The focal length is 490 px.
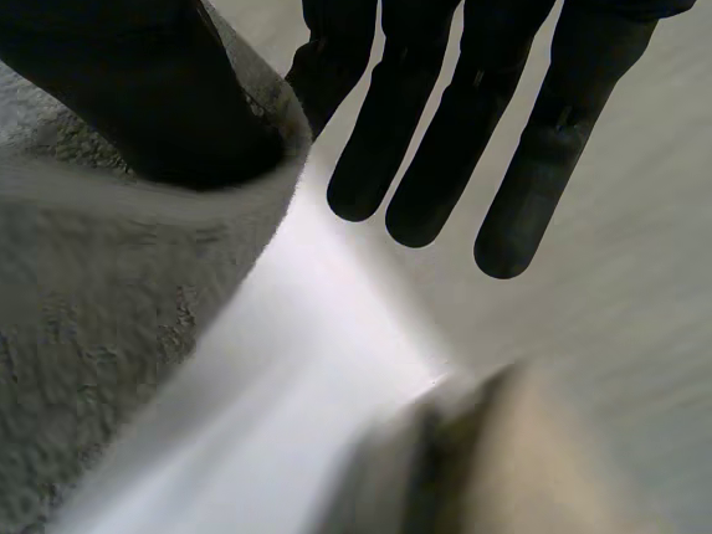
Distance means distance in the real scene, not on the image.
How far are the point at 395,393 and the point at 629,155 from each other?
321 millimetres

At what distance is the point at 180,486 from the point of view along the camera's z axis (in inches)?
9.34

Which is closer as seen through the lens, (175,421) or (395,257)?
(175,421)

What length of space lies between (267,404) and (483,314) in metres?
0.33

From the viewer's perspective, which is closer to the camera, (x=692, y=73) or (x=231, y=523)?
(x=231, y=523)

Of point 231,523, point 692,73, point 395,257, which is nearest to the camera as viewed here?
point 231,523

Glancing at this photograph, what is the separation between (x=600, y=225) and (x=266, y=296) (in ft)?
1.14

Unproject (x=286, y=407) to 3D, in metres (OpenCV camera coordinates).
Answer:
(-0.046, 0.093, 0.325)

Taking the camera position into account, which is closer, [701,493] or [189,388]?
[189,388]

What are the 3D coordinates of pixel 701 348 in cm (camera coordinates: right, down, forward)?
(34.3, 8.1, 48.6)

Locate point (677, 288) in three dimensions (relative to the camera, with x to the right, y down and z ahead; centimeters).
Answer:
(31.8, 2.2, 48.3)

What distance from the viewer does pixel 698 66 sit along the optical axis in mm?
439

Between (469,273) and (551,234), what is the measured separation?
98 mm

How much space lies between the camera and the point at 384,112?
13.1 centimetres

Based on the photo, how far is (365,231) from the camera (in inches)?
23.29

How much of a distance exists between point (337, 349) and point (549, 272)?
0.26 meters

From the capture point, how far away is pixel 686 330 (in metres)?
0.49

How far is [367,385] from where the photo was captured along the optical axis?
0.42 m

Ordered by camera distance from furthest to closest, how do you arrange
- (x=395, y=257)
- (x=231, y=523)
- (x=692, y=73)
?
(x=395, y=257)
(x=692, y=73)
(x=231, y=523)

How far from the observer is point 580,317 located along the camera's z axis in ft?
1.72

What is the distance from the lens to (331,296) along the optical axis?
458mm

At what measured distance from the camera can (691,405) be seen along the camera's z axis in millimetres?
502

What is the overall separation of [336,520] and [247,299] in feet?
0.52
